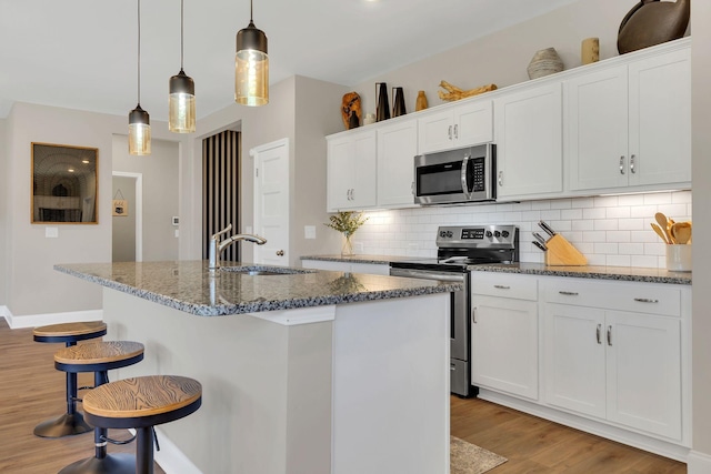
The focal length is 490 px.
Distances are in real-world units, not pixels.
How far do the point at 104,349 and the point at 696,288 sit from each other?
2.79 metres

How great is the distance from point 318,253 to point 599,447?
3.10 m

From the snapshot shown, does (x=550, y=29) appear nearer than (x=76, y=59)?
Yes

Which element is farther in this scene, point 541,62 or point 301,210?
point 301,210

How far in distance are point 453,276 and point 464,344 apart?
0.46 m

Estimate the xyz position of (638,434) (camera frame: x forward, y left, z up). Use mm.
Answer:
(2596, -1485, -1039)

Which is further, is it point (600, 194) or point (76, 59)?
point (76, 59)

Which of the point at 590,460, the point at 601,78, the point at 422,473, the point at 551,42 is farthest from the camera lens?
the point at 551,42

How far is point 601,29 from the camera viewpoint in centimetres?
321

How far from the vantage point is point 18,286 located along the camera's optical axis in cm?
591

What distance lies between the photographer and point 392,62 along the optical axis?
4.57 metres

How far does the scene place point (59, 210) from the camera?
6.15 meters

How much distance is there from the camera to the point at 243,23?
3.74m

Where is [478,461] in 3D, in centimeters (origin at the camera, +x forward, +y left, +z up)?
(245, -61, -111)

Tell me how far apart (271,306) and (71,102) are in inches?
232

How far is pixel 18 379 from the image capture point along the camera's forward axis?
387cm

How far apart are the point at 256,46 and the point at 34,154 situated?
5.34 meters

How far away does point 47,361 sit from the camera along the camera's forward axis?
4422mm

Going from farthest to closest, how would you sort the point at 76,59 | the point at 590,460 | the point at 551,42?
the point at 76,59 > the point at 551,42 > the point at 590,460

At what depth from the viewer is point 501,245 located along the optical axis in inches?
147

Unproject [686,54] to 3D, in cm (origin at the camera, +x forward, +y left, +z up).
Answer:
(258, -173, 95)

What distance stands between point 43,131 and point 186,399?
581cm

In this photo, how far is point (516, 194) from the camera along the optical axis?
3432 mm
